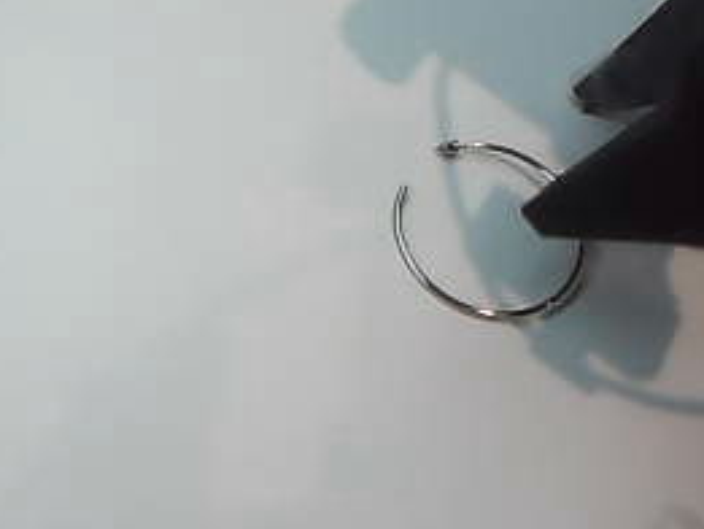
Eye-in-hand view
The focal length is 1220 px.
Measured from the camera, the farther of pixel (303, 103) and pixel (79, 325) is pixel (303, 103).
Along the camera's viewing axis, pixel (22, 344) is 285 mm out.
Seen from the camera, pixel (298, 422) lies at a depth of 296 mm.
